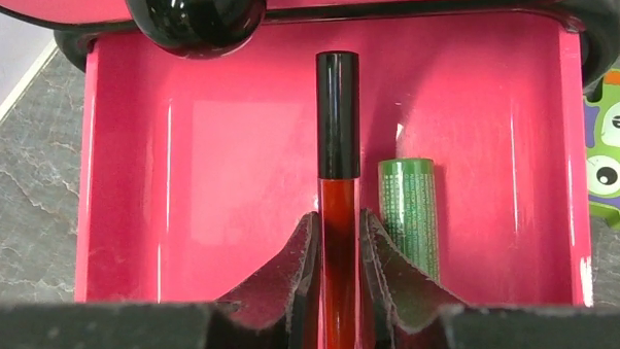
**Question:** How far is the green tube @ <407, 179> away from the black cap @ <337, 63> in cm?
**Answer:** Approximately 4.4 cm.

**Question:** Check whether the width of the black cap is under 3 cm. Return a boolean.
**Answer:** True

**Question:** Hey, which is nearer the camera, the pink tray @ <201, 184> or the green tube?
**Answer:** The green tube.

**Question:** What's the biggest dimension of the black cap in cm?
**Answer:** Approximately 3.7 cm.

